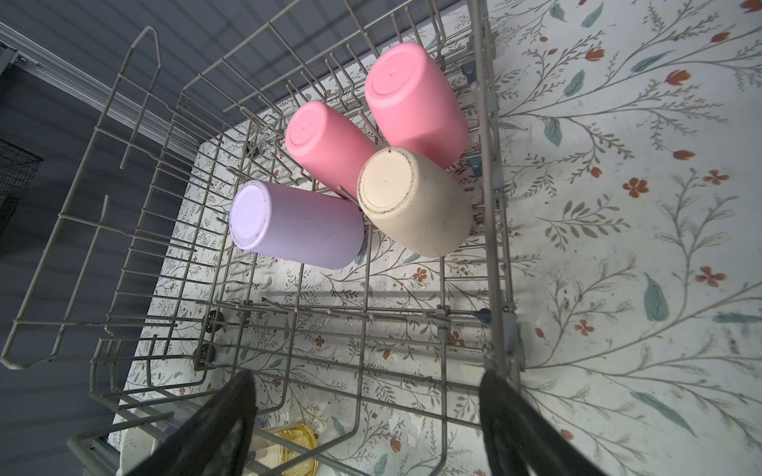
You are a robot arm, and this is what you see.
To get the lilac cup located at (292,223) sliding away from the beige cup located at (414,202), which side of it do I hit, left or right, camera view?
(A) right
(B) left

(A) right

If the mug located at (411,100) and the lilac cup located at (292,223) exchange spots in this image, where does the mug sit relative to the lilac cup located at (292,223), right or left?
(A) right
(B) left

(B) left

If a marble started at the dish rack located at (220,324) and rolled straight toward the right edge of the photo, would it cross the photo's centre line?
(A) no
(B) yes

(B) yes

